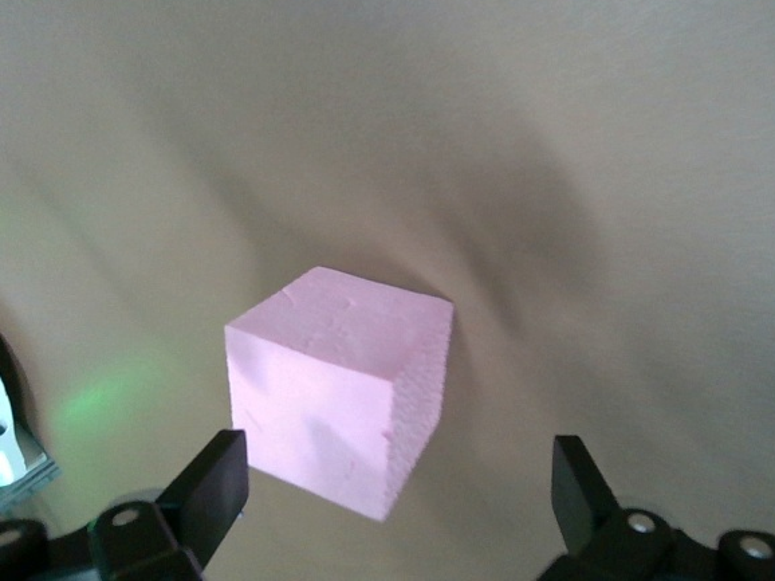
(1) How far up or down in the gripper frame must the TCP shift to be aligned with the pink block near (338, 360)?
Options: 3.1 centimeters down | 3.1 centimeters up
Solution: 3.1 centimeters up
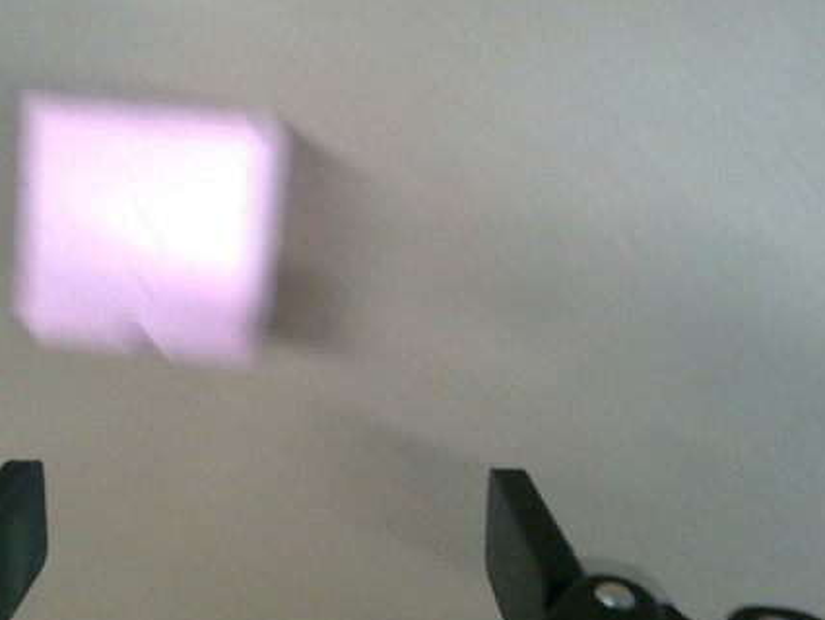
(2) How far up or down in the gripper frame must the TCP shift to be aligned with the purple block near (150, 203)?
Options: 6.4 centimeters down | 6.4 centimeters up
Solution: 6.4 centimeters up
